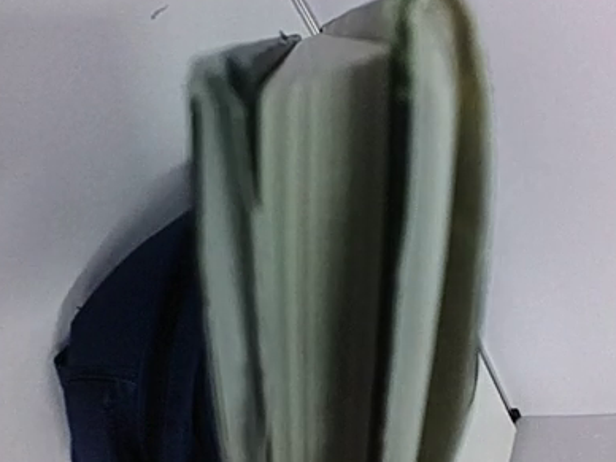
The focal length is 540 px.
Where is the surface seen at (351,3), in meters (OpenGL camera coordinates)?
(0.050, 0.263, -0.589)

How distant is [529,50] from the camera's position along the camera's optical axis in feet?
1.78

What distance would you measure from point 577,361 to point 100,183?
32.85 inches

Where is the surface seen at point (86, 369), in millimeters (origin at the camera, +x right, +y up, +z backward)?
(-122, -76, -274)

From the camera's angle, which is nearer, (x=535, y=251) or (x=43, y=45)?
(x=43, y=45)

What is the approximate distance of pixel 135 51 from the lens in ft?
1.26

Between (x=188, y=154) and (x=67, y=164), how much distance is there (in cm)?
10.9

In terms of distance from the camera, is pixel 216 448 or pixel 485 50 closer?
pixel 216 448

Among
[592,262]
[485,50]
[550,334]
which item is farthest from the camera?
[550,334]

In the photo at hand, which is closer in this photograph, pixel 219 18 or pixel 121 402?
pixel 121 402

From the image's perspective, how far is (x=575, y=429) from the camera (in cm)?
93.8

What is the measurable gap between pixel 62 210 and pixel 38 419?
5.20 inches

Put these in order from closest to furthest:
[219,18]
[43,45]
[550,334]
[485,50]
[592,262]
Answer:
[43,45]
[219,18]
[485,50]
[592,262]
[550,334]

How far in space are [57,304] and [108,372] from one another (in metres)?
0.07

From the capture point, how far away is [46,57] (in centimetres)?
32.1

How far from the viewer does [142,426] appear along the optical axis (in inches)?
10.23

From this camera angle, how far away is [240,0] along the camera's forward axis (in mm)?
490

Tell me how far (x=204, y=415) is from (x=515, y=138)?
51.1 centimetres

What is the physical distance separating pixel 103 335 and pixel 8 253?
3.11 inches

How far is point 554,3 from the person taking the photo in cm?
49.5

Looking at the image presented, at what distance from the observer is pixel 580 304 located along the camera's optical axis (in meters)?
0.76

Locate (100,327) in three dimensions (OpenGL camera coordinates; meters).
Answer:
(-0.116, -0.054, -0.285)

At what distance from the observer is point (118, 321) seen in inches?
11.20
